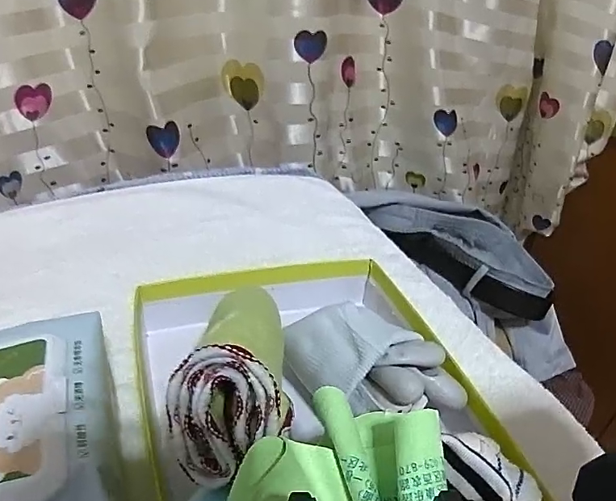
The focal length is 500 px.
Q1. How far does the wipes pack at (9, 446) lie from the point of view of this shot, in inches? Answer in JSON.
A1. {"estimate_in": 5.5}

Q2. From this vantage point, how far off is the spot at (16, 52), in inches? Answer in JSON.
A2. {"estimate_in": 19.9}

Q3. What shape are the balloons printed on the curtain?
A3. Heart-shaped

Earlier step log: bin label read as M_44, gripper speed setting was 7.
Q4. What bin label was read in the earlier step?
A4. M_44

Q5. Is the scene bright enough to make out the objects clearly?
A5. Yes, it is well lit

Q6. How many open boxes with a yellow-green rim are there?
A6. One

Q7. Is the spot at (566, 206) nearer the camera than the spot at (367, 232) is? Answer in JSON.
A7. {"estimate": false}

